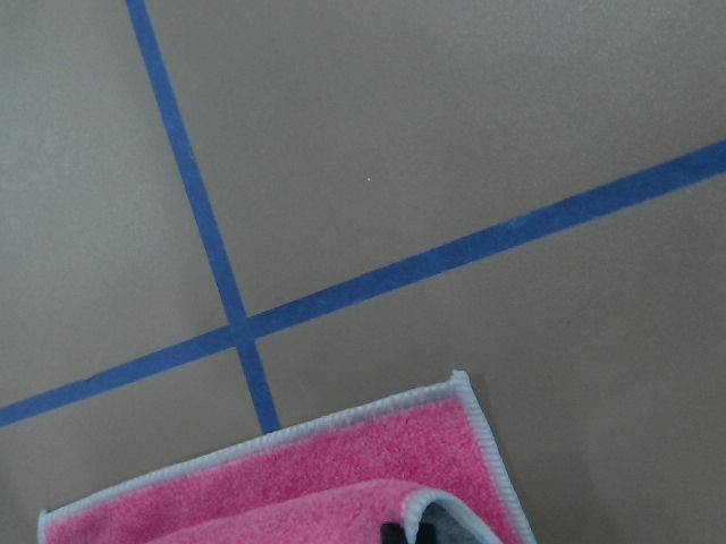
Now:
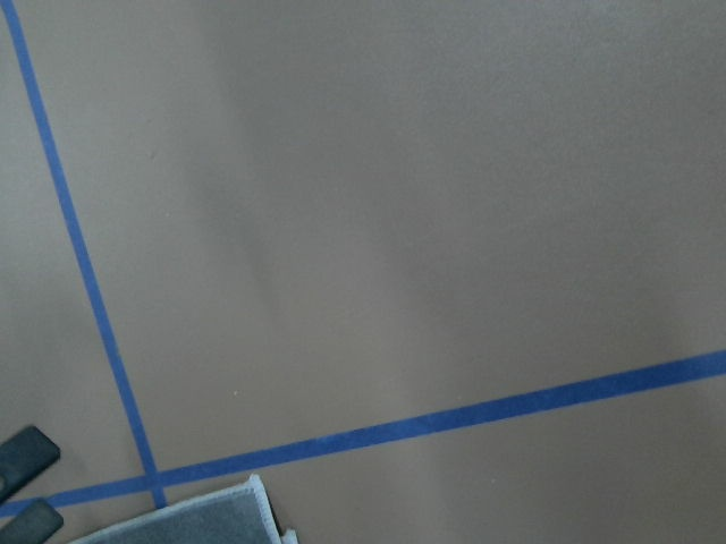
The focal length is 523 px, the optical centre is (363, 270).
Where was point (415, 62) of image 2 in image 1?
out of view
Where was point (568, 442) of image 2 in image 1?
out of view
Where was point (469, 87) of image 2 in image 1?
out of view
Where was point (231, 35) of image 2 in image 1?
out of view
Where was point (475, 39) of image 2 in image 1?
out of view
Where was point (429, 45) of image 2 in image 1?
out of view
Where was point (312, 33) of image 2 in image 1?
out of view
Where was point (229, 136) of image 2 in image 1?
out of view
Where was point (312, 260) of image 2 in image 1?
out of view
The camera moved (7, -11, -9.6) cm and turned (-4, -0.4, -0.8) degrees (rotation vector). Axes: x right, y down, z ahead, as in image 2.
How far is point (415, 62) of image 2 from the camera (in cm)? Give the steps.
Same point in image 1: out of view, so can't triangulate
Depth ≈ 25.7 cm
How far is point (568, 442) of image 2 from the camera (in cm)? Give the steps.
Same point in image 1: out of view, so can't triangulate
Depth ≈ 24.7 cm
